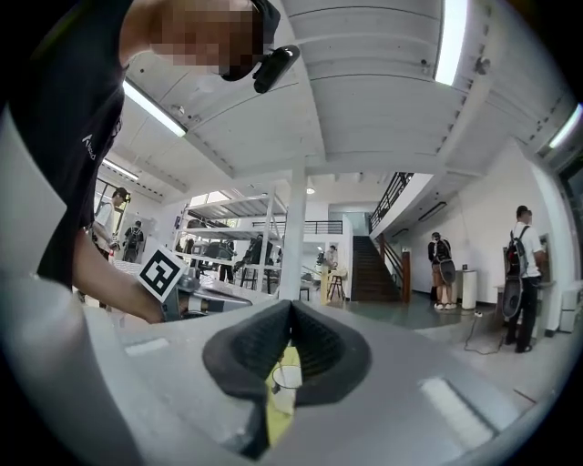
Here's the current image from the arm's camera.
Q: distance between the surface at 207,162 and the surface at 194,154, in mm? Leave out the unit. 321
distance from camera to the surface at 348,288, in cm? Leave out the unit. 332.0
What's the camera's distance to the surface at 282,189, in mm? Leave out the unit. 4986
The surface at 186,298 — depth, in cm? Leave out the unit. 18.3
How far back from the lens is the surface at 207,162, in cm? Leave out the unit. 249.1
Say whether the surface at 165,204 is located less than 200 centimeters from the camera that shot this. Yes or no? no
